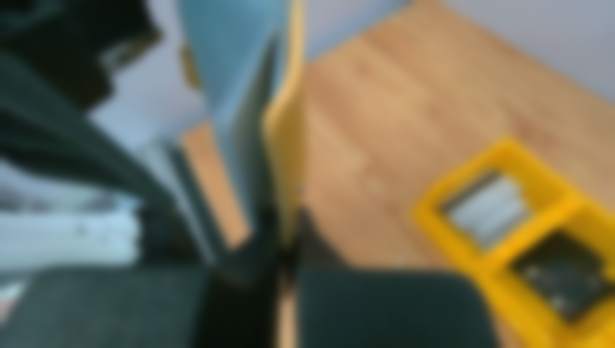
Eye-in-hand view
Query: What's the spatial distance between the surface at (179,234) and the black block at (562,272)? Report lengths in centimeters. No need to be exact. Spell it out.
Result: Fifty-three centimetres.
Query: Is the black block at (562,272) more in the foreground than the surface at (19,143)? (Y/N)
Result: N.
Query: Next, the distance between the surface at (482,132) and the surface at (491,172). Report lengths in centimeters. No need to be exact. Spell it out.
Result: Nine centimetres.
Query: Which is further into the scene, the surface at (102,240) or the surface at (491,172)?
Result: The surface at (491,172).
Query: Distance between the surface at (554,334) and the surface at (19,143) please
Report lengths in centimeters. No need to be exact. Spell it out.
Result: Fifty-six centimetres.
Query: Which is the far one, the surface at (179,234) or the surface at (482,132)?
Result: The surface at (482,132).
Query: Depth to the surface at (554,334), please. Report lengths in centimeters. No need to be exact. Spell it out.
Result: Thirty-nine centimetres.
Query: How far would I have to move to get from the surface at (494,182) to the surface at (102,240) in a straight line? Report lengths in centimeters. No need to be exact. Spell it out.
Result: Fifty-seven centimetres.
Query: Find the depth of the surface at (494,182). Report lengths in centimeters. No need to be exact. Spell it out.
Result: Fifty centimetres.
